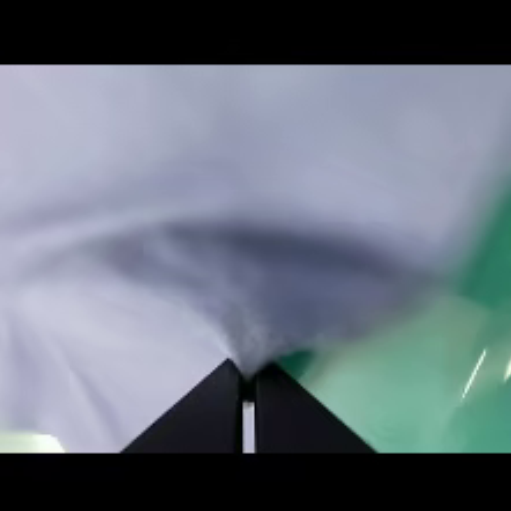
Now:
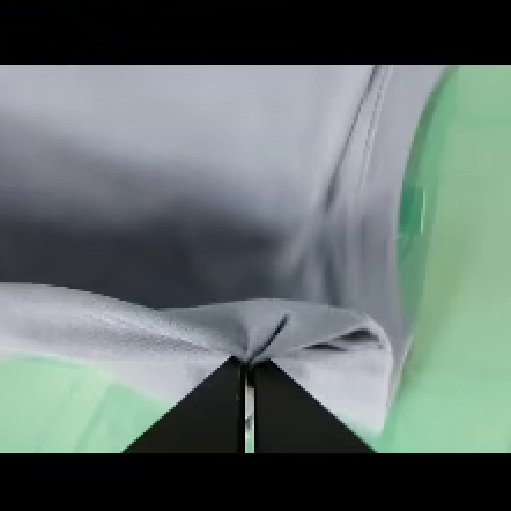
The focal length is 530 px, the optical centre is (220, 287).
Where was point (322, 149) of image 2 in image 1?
out of view
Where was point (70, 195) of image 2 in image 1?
out of view
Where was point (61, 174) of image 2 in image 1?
out of view
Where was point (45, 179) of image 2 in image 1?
out of view
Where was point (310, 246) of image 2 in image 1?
out of view
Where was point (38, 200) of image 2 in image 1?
out of view
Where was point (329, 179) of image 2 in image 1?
out of view
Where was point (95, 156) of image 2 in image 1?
out of view
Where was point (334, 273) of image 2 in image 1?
out of view
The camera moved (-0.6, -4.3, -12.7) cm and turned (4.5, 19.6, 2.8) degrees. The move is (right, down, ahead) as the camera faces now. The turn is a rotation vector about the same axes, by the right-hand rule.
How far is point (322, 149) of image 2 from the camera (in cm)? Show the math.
Match in image 1: out of view, so can't triangulate
Estimated depth ≈ 27.9 cm
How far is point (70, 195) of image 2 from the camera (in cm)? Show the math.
Match in image 1: out of view, so can't triangulate
Estimated depth ≈ 30.5 cm
